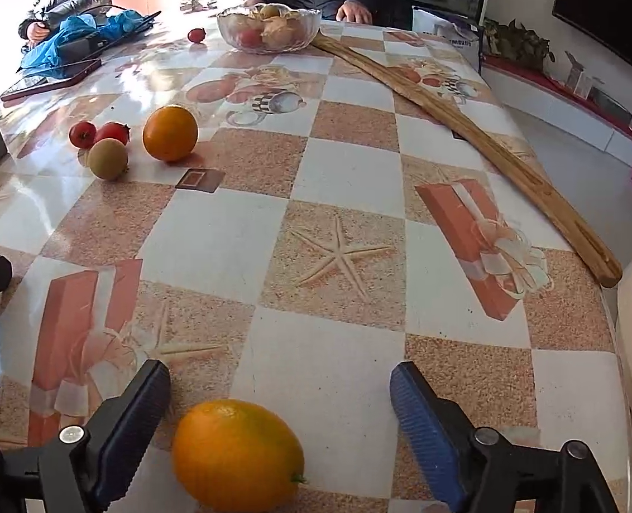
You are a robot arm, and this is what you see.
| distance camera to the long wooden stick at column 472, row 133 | 23.2 centimetres |
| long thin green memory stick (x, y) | no long thin green memory stick in view |
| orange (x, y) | column 238, row 455 |
